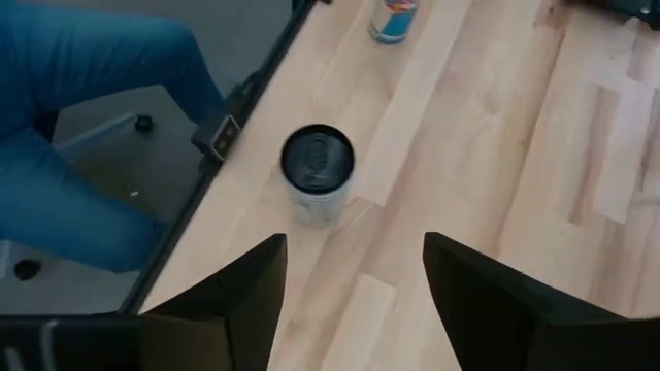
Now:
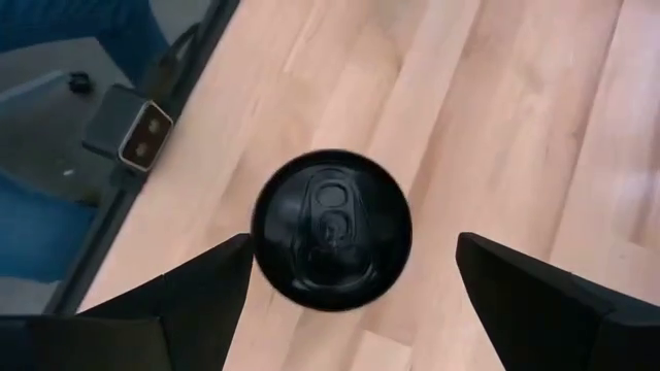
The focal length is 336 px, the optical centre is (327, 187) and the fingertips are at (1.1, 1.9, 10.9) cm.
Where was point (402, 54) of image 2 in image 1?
[393, 87]
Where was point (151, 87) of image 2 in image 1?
[230, 108]
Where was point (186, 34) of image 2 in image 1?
[250, 77]
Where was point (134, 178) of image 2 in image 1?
[213, 166]
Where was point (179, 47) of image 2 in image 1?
[246, 86]
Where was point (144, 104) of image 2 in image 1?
[227, 117]
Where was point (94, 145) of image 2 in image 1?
[197, 141]
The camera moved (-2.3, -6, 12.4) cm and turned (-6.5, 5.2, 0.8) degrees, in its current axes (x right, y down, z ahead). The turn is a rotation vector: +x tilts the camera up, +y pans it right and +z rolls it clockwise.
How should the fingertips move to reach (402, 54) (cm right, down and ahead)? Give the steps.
Match in image 1: (393, 87)
Lens distortion: small
With the camera's turn undone = (393, 87) rotated by (6.5, -5.2, -0.8) degrees = (362, 45)
Disparity in x = 362 - 402 = -40 px
Pixels from centre = 362 - 327 = 35 px
Depth = (focal length × move right - pixels from centre × move ahead) / disparity = (336 × (-2.3) - 35 × 12.4) / (-40) = (-772.8 - 434) / (-40) = -1206.8 / (-40) = 30.2 cm
Right of the camera ≈ 6.8 cm
Down from the camera ≈ -12.1 cm
From the fingertips = (right, down, depth) - fingertips = (6.8, -12.1, 30.2) - (1.1, 1.9, 10.9) = (5.7, -14.0, 19.3) cm
If I closed now, would that point be between the fingertips? no
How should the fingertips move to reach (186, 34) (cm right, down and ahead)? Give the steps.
Match in image 1: (250, 77)
Lens distortion: small
With the camera's turn undone = (250, 77) rotated by (6.5, -5.2, -0.8) degrees = (211, 31)
Disparity in x = 211 - 186 = 25 px
Pixels from centre = 211 - 327 = -116 px
Depth = (focal length × move right - pixels from centre × move ahead) / disparity = (336 × (-2.3) - (-116) × 12.4) / 25 = (-772.8 - (-1438.4)) / 25 = 665.6 / 25 = 26.6 cm
Right of the camera ≈ -11.3 cm
Down from the camera ≈ -12.3 cm
From the fingertips = (right, down, depth) - fingertips = (-11.3, -12.3, 26.6) - (1.1, 1.9, 10.9) = (-12.4, -14.2, 15.7) cm
If I closed now, would that point be between the fingertips? no
